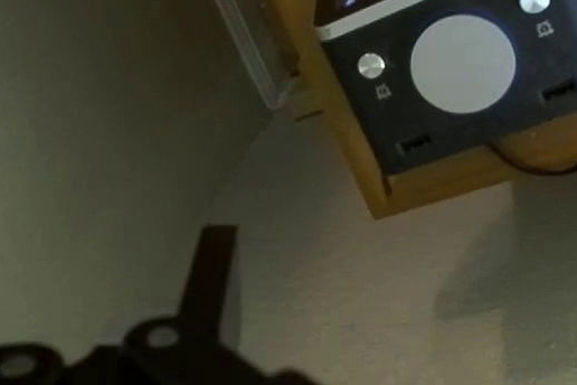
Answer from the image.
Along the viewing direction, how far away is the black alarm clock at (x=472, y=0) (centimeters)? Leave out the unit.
30.0

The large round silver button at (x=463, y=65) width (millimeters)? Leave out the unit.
39

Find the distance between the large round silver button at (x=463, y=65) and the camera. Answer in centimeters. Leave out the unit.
30.8

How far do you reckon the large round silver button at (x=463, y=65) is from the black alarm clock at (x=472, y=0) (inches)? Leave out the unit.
1.0

